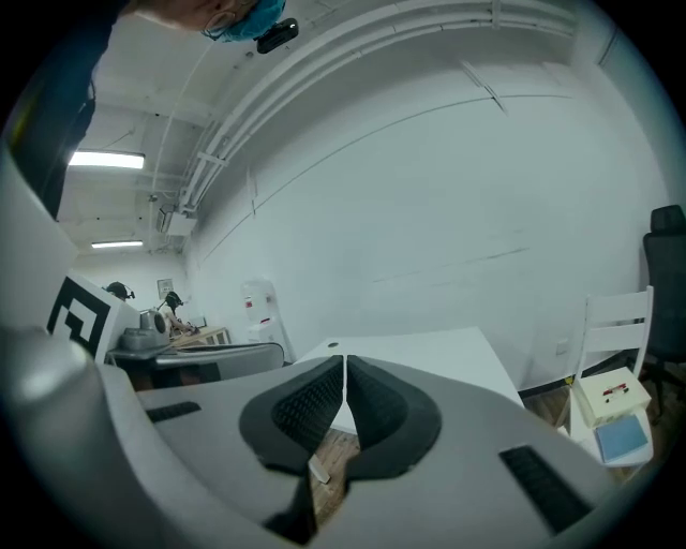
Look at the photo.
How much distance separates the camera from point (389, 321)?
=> 1081 millimetres
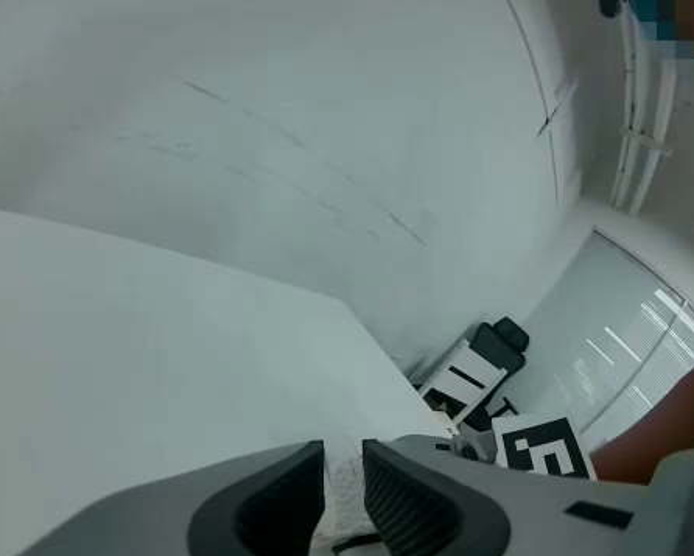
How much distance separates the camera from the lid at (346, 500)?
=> 167 millimetres
